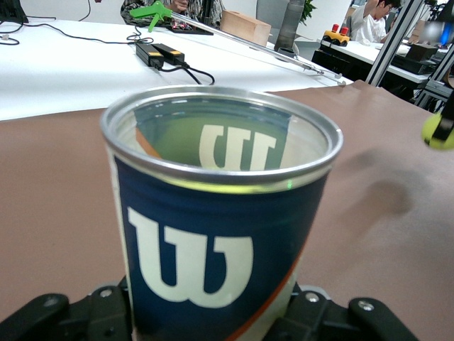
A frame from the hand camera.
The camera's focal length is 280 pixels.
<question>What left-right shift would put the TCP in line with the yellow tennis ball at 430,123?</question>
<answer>Right by 310 millimetres</answer>
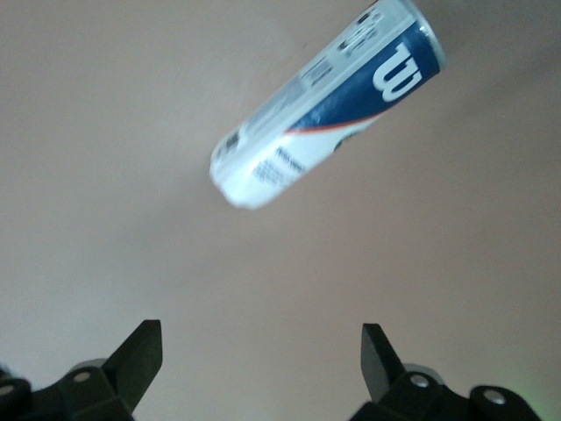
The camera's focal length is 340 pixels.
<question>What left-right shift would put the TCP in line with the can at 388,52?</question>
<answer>Right by 84 millimetres</answer>
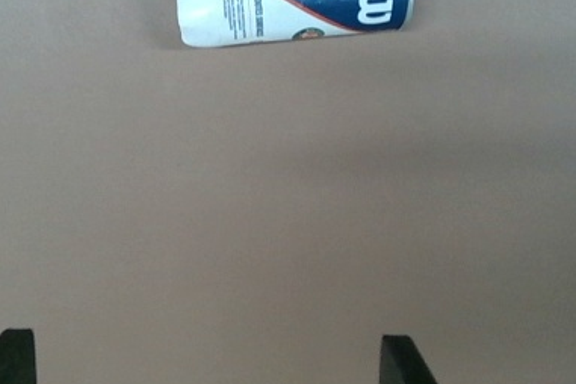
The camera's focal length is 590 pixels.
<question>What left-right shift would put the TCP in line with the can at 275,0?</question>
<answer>Right by 37 millimetres</answer>
